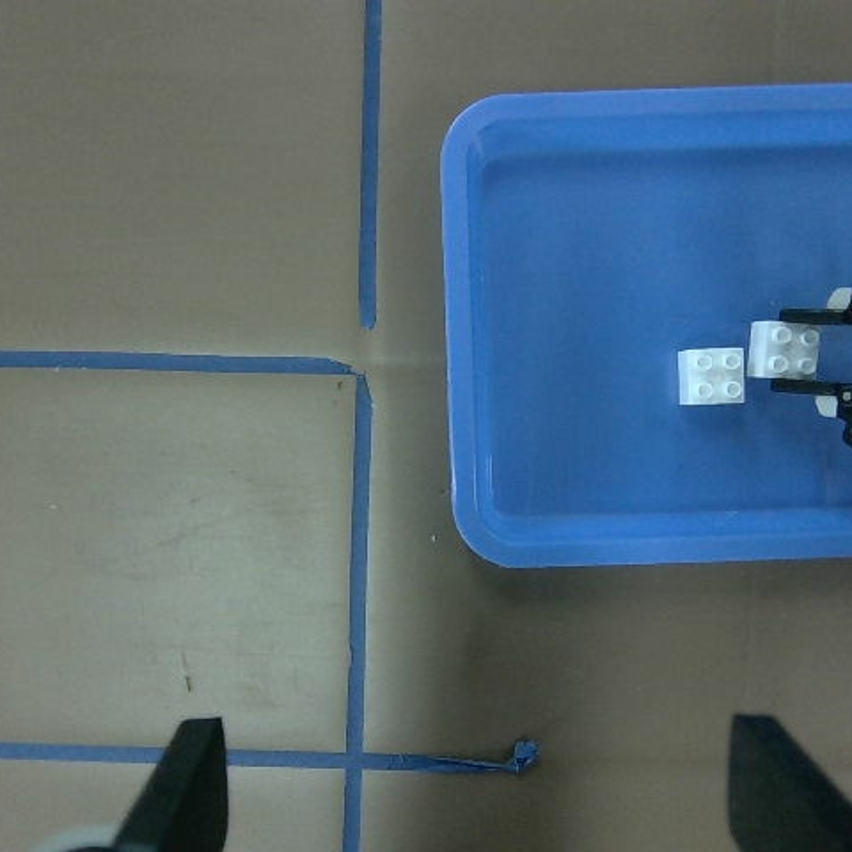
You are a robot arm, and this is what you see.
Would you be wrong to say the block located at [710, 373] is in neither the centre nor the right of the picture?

Yes

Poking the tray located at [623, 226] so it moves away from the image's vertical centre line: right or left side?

Left

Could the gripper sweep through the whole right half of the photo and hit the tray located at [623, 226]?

Yes

